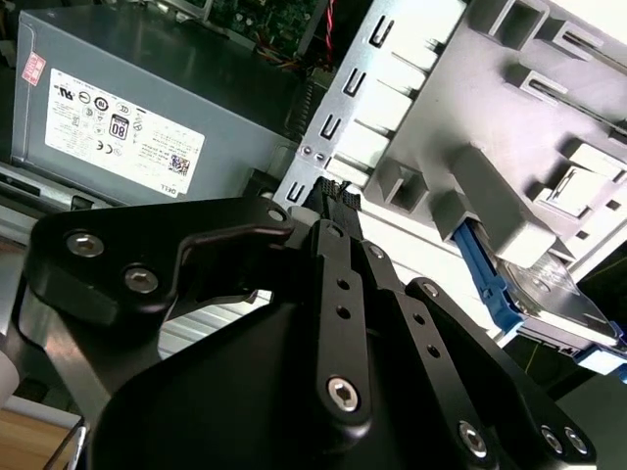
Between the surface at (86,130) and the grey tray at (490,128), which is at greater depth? grey tray at (490,128)
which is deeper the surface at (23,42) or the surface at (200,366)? surface at (23,42)
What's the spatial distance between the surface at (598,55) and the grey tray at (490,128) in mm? 89
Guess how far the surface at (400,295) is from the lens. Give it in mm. 102
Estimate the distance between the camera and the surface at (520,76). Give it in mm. 299
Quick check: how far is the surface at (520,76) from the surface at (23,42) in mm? 322
